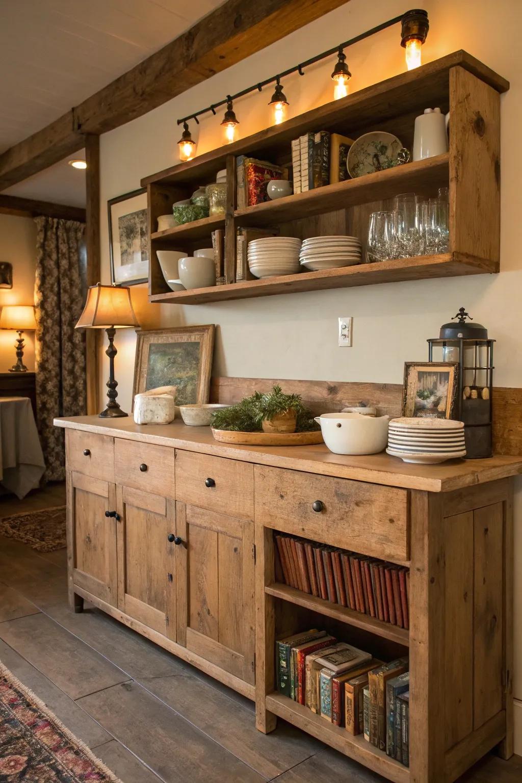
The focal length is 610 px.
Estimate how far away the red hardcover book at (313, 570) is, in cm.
180.6
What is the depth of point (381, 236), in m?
1.952
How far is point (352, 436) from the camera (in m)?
1.746
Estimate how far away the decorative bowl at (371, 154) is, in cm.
208.0
